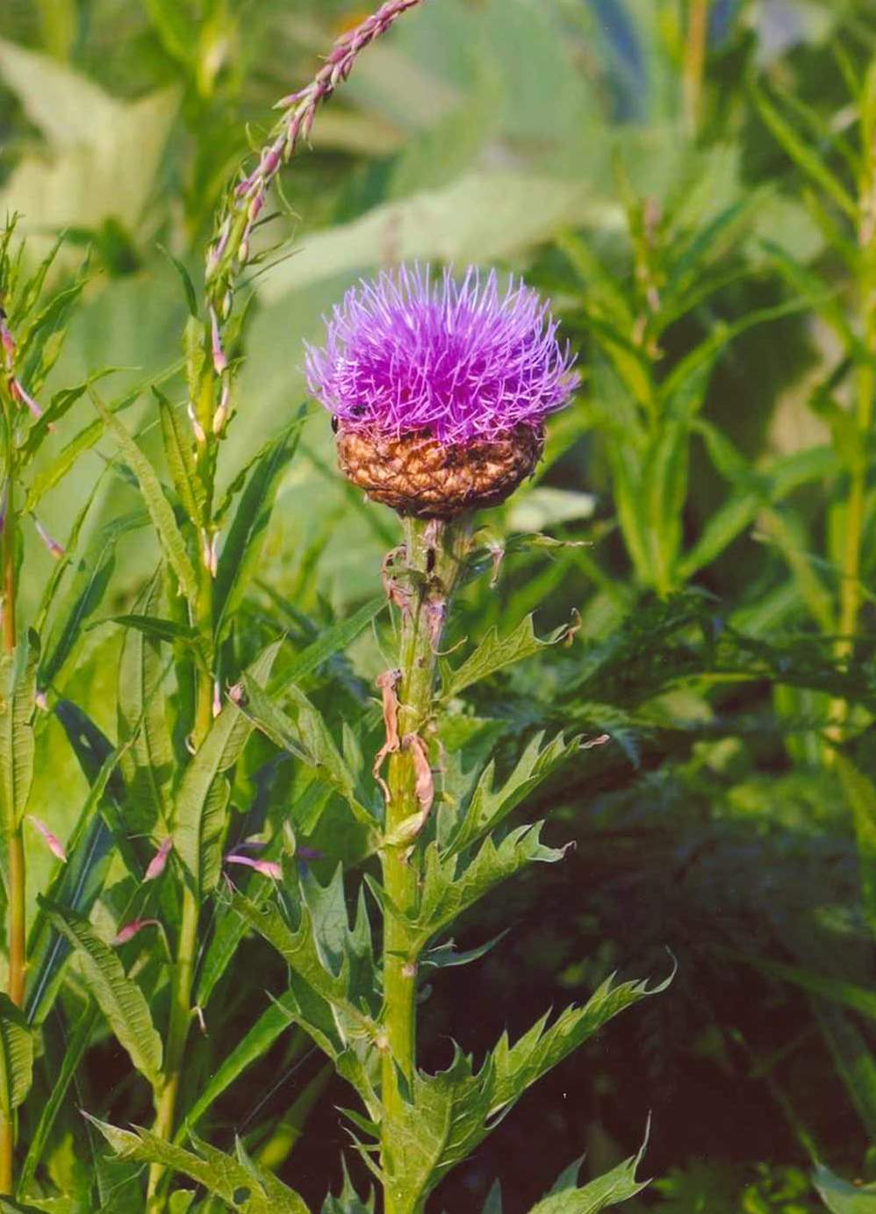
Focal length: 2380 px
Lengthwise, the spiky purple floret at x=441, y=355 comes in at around 6 cm.
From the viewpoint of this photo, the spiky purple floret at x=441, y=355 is 56 cm away.
